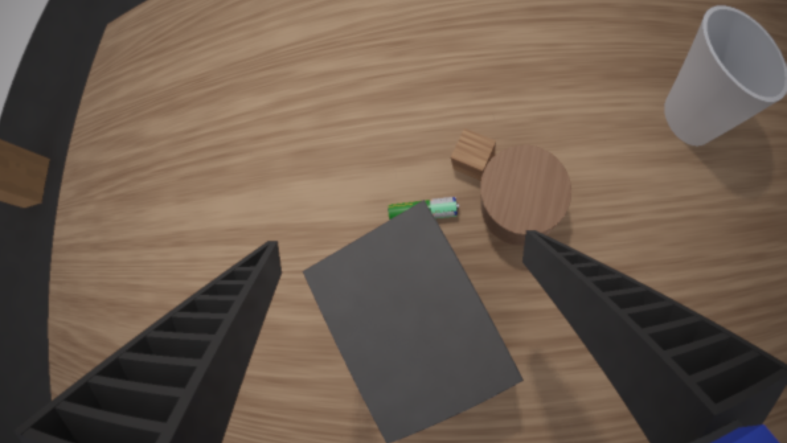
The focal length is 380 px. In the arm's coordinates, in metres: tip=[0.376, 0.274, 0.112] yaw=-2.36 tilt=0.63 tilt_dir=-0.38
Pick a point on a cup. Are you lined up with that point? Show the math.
Cup: at (713, 89)
Where the gripper would land if lowered straight down: (420, 262)
Error right in the image ≈ 0.201 m
Error up in the image ≈ 0.088 m
Image right, in the arm's axes = (cos(yaw), sin(yaw)) = (cos(-2.36), sin(-2.36)) = (-0.710, -0.704)
Image up, in the arm's axes = (-sin(yaw), cos(yaw)) = (0.704, -0.710)
Move = error right * image right + error up * image up = 0.201 * (-0.710, -0.704) + 0.088 * (0.704, -0.710) = (-0.081, -0.204) m
Target = tip + move = (0.376, 0.274) + (-0.081, -0.204) = (0.295, 0.070) m
Length of the move = sqrt((-0.081)^2 + (-0.204)^2) = 0.219 m
Lined up (within 0.02 m)? 0.219 >= 0.02, so no
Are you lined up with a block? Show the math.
Block: at (472, 154)
Where the gripper would land if lowered straight down: (420, 262)
Error right in the image ≈ 0.032 m
Error up in the image ≈ 0.081 m
Image right, in the arm's axes = (cos(yaw), sin(yaw)) = (cos(-2.36), sin(-2.36)) = (-0.710, -0.704)
Image up, in the arm's axes = (-sin(yaw), cos(yaw)) = (0.704, -0.710)
Move = error right * image right + error up * image up = 0.032 * (-0.710, -0.704) + 0.081 * (0.704, -0.710) = (0.034, -0.080) m
Target = tip + move = (0.376, 0.274) + (0.034, -0.080) = (0.410, 0.194) m
Length of the move = sqrt(0.034^2 + (-0.080)^2) = 0.087 m
Lined up (within 0.02 m)? 0.087 >= 0.02, so no
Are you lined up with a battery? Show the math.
Battery: at (437, 208)
Where the gripper would land if lowered straight down: (420, 262)
Error right in the image ≈ 0.003 m
Error up in the image ≈ 0.047 m
Image right, in the arm's axes = (cos(yaw), sin(yaw)) = (cos(-2.36), sin(-2.36)) = (-0.710, -0.704)
Image up, in the arm's axes = (-sin(yaw), cos(yaw)) = (0.704, -0.710)
Move = error right * image right + error up * image up = 0.003 * (-0.710, -0.704) + 0.047 * (0.704, -0.710) = (0.031, -0.035) m
Target = tip + move = (0.376, 0.274) + (0.031, -0.035) = (0.407, 0.239) m
Length of the move = sqrt(0.031^2 + (-0.035)^2) = 0.047 m
Lined up (within 0.02 m)? 0.047 >= 0.02, so no
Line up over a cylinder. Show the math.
Cylinder: at (524, 192)
Where the gripper would land if lowered straight down: (420, 262)
Error right in the image ≈ 0.061 m
Error up in the image ≈ 0.043 m
Image right, in the arm's axes = (cos(yaw), sin(yaw)) = (cos(-2.36), sin(-2.36)) = (-0.710, -0.704)
Image up, in the arm's axes = (-sin(yaw), cos(yaw)) = (0.704, -0.710)
Move = error right * image right + error up * image up = 0.061 * (-0.710, -0.704) + 0.043 * (0.704, -0.710) = (-0.013, -0.073) m
Target = tip + move = (0.376, 0.274) + (-0.013, -0.073) = (0.363, 0.201) m
Length of the move = sqrt((-0.013)^2 + (-0.073)^2) = 0.074 m
Lined up already (within 0.02 m)? 0.074 >= 0.02, so no
